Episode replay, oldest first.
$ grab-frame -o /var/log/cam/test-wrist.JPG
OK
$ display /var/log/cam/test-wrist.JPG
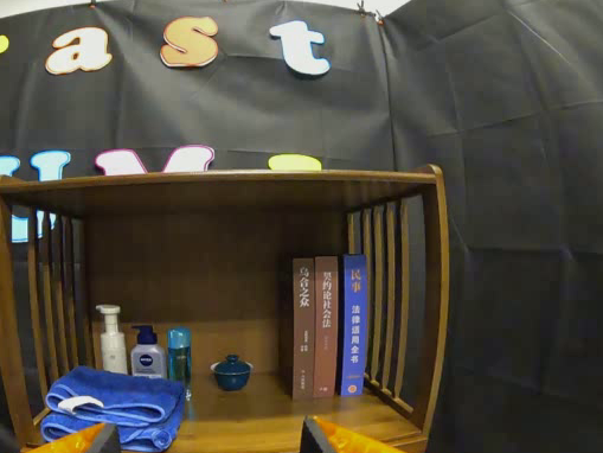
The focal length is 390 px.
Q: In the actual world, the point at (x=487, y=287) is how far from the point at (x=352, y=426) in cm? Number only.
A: 67.4
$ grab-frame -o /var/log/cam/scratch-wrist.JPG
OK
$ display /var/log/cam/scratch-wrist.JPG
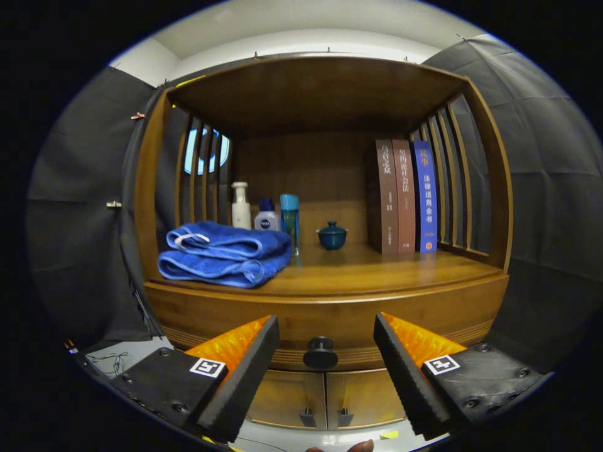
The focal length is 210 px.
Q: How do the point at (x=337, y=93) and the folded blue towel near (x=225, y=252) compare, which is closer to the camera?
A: folded blue towel near (x=225, y=252)
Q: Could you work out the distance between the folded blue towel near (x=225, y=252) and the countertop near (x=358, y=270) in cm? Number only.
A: 19.2
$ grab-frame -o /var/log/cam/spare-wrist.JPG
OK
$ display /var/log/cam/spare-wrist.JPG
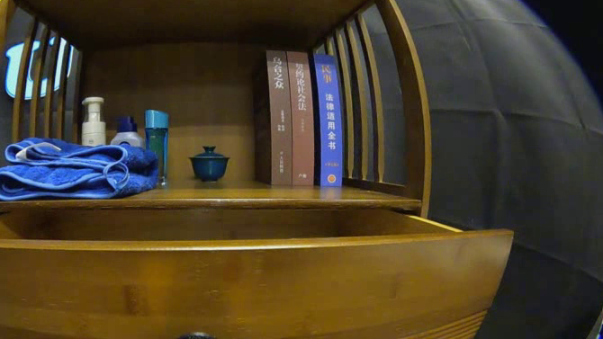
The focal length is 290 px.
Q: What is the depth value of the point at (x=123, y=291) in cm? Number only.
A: 12.2
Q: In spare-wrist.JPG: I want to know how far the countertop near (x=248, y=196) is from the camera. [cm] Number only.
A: 28.9
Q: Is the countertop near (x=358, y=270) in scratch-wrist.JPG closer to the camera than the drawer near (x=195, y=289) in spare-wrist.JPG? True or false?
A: false
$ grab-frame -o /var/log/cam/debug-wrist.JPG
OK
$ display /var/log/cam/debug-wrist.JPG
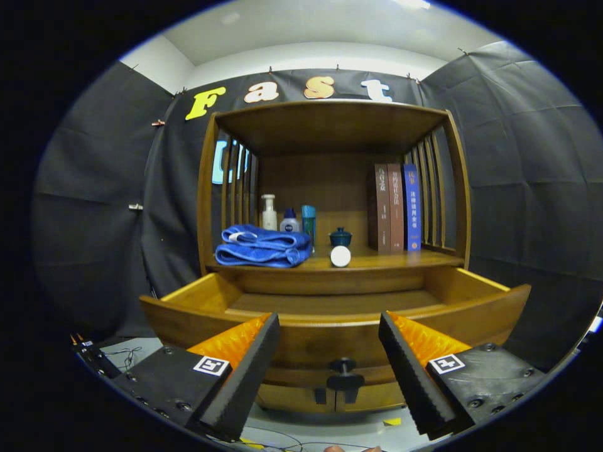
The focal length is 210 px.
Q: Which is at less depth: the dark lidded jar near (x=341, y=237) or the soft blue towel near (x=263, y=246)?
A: soft blue towel
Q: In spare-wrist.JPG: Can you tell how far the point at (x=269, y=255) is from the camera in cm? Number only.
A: 15.1
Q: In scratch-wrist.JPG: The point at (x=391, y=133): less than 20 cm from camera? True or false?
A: false
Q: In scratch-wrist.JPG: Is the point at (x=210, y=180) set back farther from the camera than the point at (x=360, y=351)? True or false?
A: true
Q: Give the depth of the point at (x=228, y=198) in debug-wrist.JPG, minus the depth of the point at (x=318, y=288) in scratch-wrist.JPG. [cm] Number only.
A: 27.3
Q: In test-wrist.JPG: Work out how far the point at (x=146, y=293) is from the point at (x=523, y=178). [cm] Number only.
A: 98.0
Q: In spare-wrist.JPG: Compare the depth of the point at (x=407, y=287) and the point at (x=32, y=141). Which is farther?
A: point at (x=32, y=141)
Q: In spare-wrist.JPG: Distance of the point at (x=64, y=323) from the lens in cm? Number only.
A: 10.6
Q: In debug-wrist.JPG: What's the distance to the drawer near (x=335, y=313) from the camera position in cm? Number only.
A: 37.0
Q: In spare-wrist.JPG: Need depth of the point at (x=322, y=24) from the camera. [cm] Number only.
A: 53.7
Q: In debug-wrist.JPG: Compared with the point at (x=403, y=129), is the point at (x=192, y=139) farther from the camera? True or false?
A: true
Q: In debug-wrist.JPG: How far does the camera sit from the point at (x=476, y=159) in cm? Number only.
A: 68.9
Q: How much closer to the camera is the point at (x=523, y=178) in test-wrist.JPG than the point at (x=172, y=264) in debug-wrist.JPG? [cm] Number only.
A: 15.2
